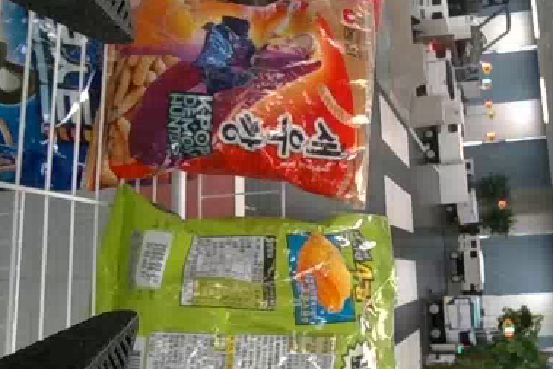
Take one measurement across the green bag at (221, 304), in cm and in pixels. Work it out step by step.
Physical size ≈ 21.8 cm
Opposite edges: (98, 293), (393, 320)
Size in pixels = sqrt((393 - 98)^2 + (320 - 293)^2) = 296 px
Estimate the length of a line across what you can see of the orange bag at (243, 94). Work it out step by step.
Physical size ≈ 20.7 cm
Opposite edges: (108, 86), (370, 103)
Size in pixels = sqrt((370 - 108)^2 + (103 - 86)^2) = 263 px
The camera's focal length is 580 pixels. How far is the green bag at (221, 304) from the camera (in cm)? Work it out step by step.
Distance from the camera = focal length * physical size / size in pixels = 580 * 21.8 / 296 = 42.7 cm
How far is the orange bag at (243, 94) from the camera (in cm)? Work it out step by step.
Distance from the camera = focal length * physical size / size in pixels = 580 * 20.7 / 263 = 45.7 cm
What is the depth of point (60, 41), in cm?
44.9
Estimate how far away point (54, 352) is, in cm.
13.4
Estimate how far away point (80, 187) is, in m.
0.46
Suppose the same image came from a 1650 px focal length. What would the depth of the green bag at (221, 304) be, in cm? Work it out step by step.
Distance from the camera = focal length * physical size / size in pixels = 1650 * 21.8 / 296 = 121.5 cm
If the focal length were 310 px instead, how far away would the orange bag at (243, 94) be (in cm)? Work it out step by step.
Distance from the camera = focal length * physical size / size in pixels = 310 * 20.7 / 263 = 24.4 cm
